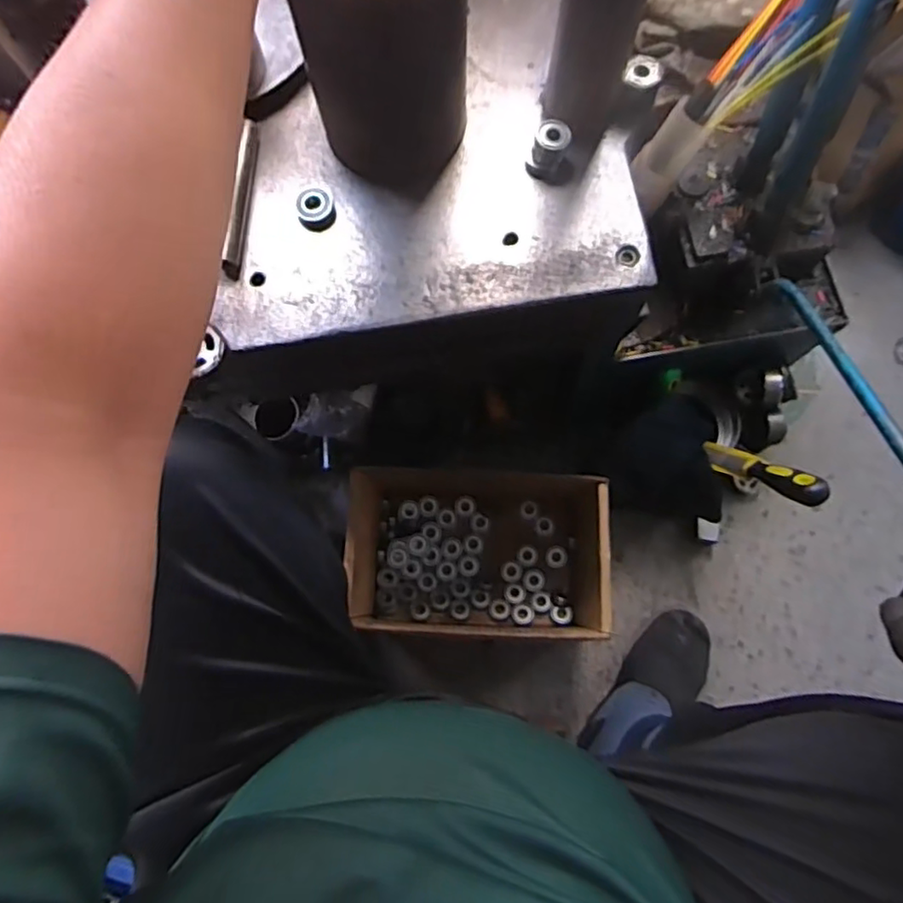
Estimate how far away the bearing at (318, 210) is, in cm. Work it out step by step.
Edges: (316, 187), (316, 232)
Actual size: about 4.0 cm
Size in the image = 232 - 187 = 45 px
Focal length: about 620 px
Distance = focal length * actual size / size in the image = 620 * 4.0 / 45 = 55.1 cm
